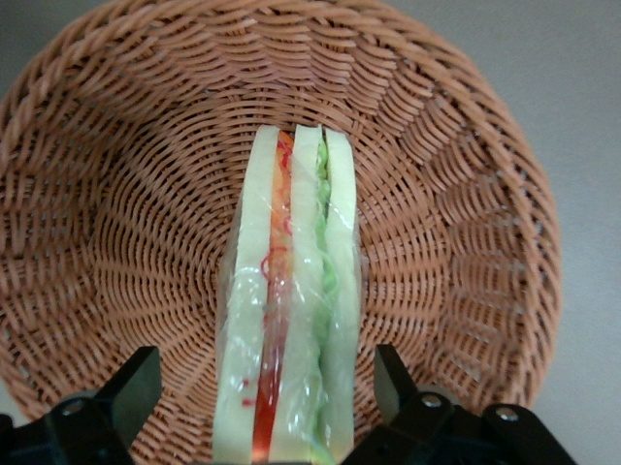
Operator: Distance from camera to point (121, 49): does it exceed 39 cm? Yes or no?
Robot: No
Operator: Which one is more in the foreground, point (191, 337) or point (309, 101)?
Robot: Depth-wise, of point (191, 337) and point (309, 101), the nearer is point (309, 101).
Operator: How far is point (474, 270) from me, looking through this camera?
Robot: Point (474, 270) sits 20 cm from the camera.
